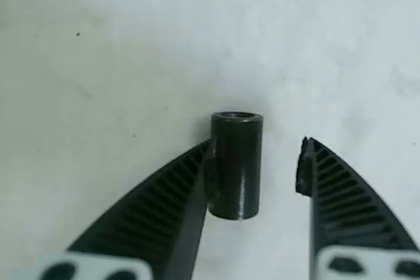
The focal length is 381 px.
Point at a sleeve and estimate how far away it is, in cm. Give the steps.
Pixel: (236, 172)
Opposite edges: (209, 165), (260, 167)
Apparent size = √((260 − 209)² + (167 − 165)²) = 51 px
True size ≈ 1.6 cm
Depth = focal length × true size ÷ apparent size = 381 × 1.6 ÷ 51 = 12.0 cm
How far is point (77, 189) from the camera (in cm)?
13.5
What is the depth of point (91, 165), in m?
0.13
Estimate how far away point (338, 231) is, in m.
0.09
